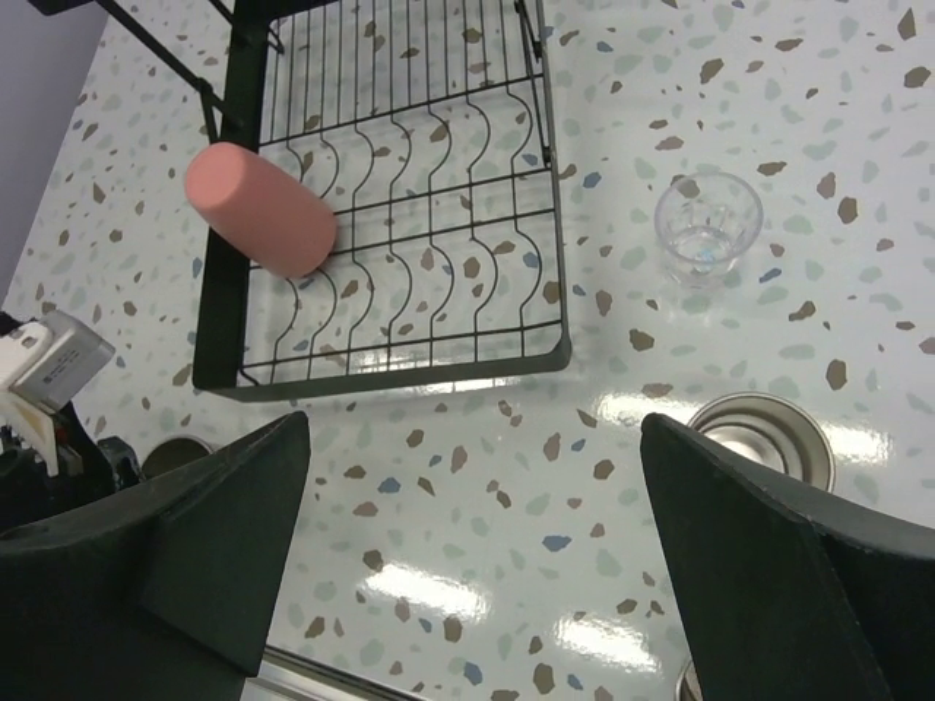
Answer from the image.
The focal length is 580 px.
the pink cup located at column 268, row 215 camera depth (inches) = 16.5
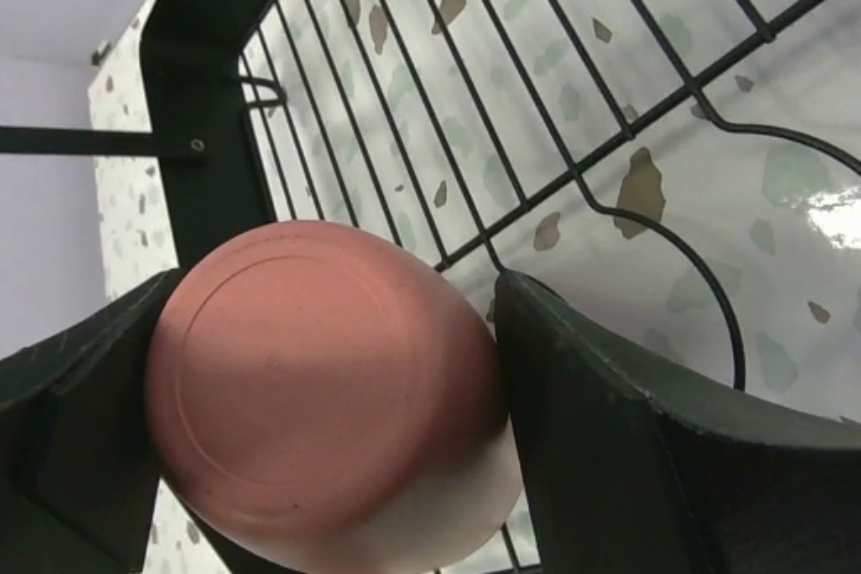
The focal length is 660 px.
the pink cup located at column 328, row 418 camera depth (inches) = 4.0
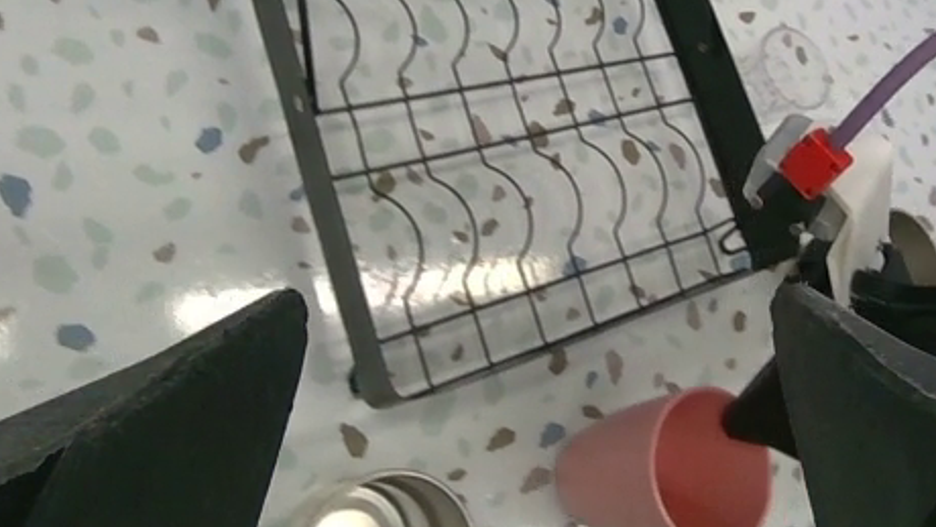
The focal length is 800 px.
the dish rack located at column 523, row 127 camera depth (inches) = 20.3
